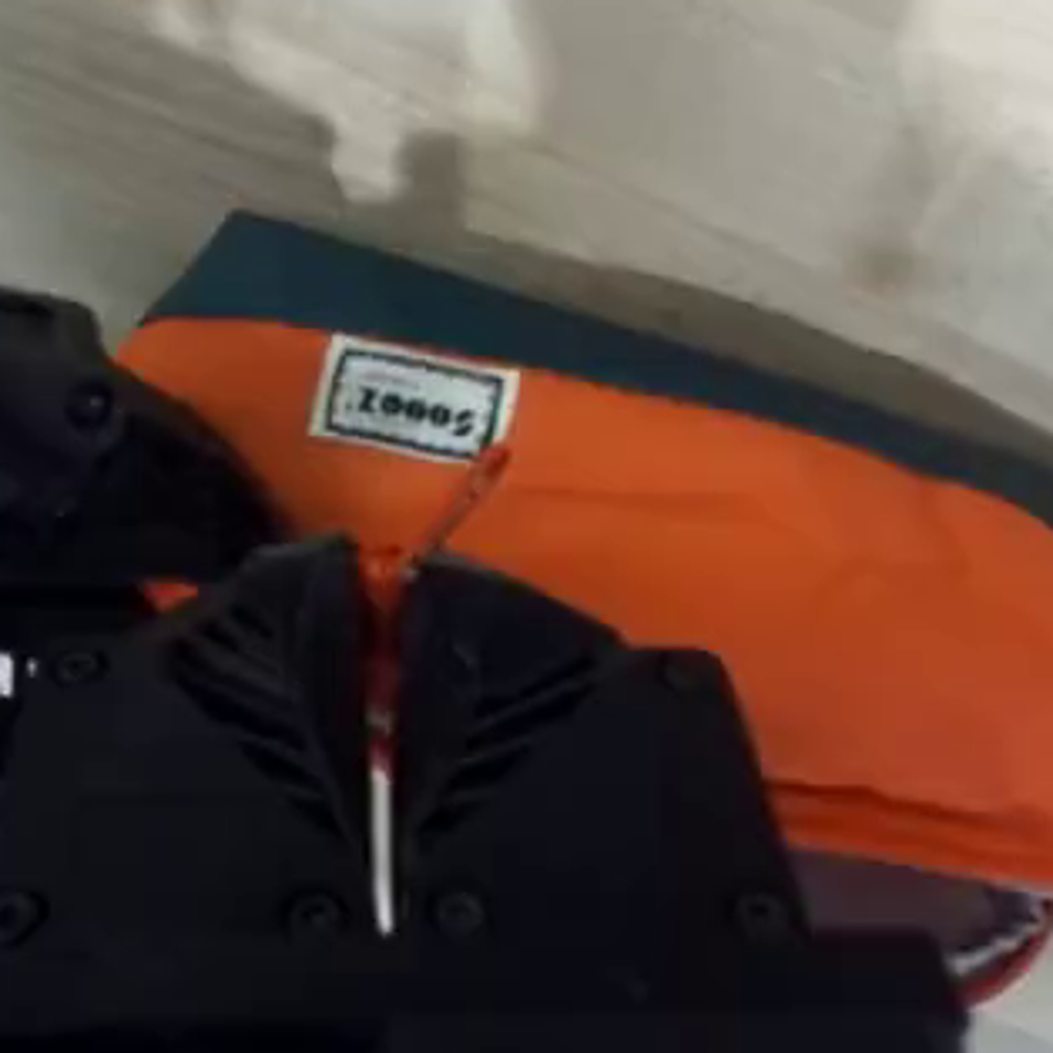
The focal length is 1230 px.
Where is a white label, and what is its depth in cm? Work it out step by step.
Pixel: (404, 404)
Endpoints: (319, 383), (507, 421)
Size in the image = √((507 − 319)² + (421 − 383)²) = 192 px
Physical size ≈ 3.7 cm
Distance from the camera = focal length × physical size / size in the image = 1230 × 3.7 / 192 = 23.7 cm
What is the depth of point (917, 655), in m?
0.214
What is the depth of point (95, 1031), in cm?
11.4
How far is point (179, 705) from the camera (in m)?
0.157
